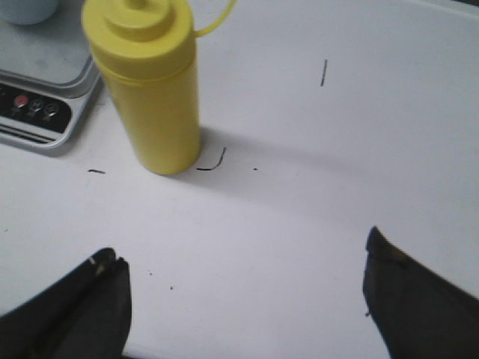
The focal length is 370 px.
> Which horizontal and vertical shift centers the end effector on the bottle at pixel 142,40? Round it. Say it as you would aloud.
Left: five centimetres; up: seven centimetres.
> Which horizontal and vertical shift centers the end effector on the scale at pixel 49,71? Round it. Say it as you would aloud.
Left: eighteen centimetres; up: four centimetres.
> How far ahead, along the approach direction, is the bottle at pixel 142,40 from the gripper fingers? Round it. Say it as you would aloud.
Eleven centimetres.
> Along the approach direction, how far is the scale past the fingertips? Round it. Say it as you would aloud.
Twenty-five centimetres.
